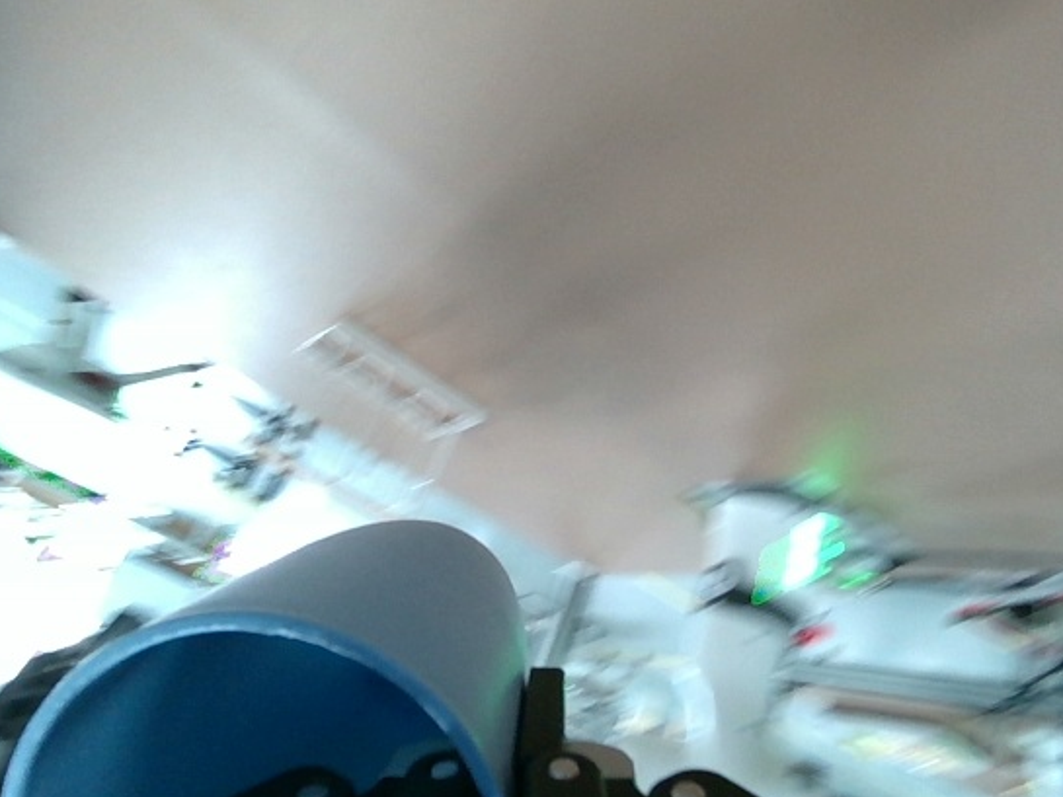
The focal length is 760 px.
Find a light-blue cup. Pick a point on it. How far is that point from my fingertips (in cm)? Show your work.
Where the fingertips would meet: pixel (526, 712), depth ≈ 16.4 cm
Light-blue cup: pixel (369, 649), depth ≈ 10.9 cm
Forward = object depth - fingertip depth = 10.9 - 16.4 = -5.5 cm
Right of the fingertips ≈ -1.9 cm
Down from the fingertips ≈ -2.9 cm
Straight-line distance = sqrt(forward^2 + right^2 + down^2) = sqrt((-5.5)^2 + (-1.9)^2 + (-2.9)^2) = 6.5 cm
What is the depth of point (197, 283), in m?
0.972
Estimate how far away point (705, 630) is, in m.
0.855
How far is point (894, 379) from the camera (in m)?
0.622
